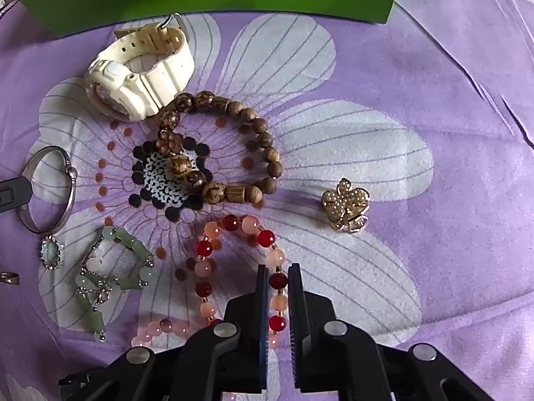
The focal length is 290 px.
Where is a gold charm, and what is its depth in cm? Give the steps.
Position in the image: (345, 207)
Endpoints: (322, 202), (368, 208)
Apparent size = √((368 − 322)² + (208 − 202)²) = 46 px
Physical size ≈ 2.1 cm
Distance from the camera = focal length × physical size ÷ apparent size = 290 × 2.1 ÷ 46 = 13.2 cm
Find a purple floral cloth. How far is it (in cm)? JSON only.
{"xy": [462, 110], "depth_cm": 14.1}
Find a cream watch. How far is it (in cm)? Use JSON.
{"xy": [124, 95], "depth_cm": 11.7}
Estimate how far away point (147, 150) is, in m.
0.145
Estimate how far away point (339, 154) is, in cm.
13.9
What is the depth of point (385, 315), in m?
0.126
